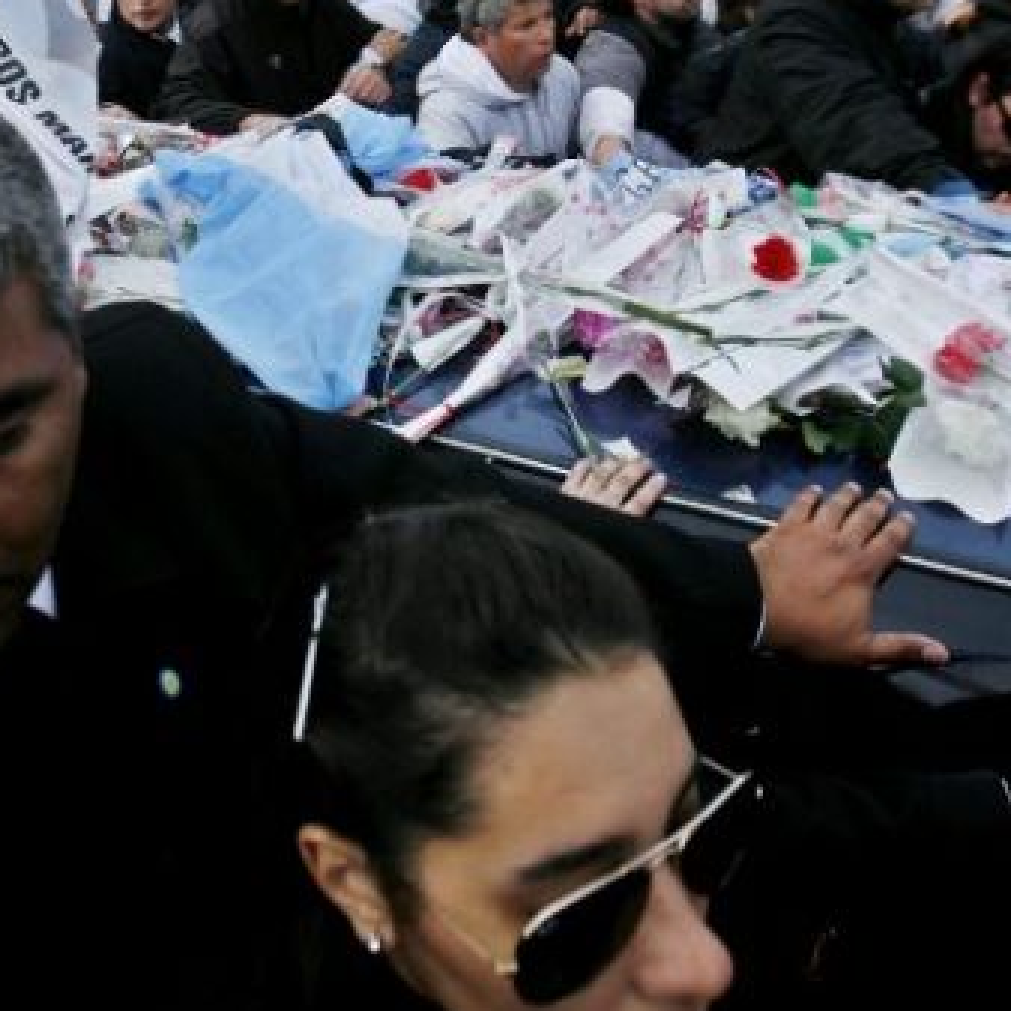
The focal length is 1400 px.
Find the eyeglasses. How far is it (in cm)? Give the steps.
Pixel: (626, 889)
Endpoints: (512, 985), (764, 791)
Span in the image = √((764 − 512)² + (985 − 791)²) = 318 px
Actual span ≈ 12.3 cm
Distance from the camera = focal length × actual span ÷ span in the image = 1400 × 12.3 ÷ 318 = 54.2 cm
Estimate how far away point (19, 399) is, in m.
0.607
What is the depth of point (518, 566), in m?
0.571
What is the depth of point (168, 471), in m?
0.783
